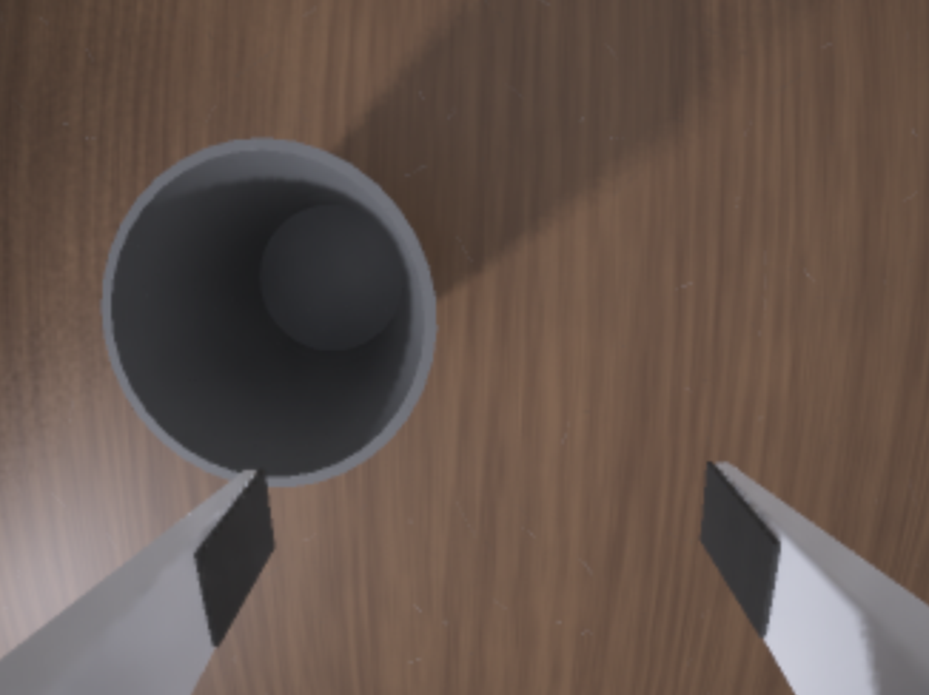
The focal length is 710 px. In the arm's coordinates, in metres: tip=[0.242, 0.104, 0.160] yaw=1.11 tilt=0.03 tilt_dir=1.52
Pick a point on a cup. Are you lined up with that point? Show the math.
Cup: at (269, 311)
Where the gripper would land: (473, 352)
Offset right in the image ≈ -0.081 m
Offset up in the image ≈ 0.018 m
Image right, in the arm's axes = (cos(yaw), sin(yaw)) = (cos(1.11), sin(1.11)) = (0.445, 0.896)
Image up, in the arm's axes = (-sin(yaw), cos(yaw)) = (-0.896, 0.445)
Move = offset right × image right + offset up × image up = -0.081 × (0.445, 0.896) + 0.018 × (-0.896, 0.445) = (-0.052, -0.065) m
Target = tip + move = (0.242, 0.104) + (-0.052, -0.065) = (0.190, 0.039) m
Length of the move = √((-0.052)² + (-0.065)²) = 0.083 m
Lined up (within 0.02 m)? 0.083 ≥ 0.02, so no
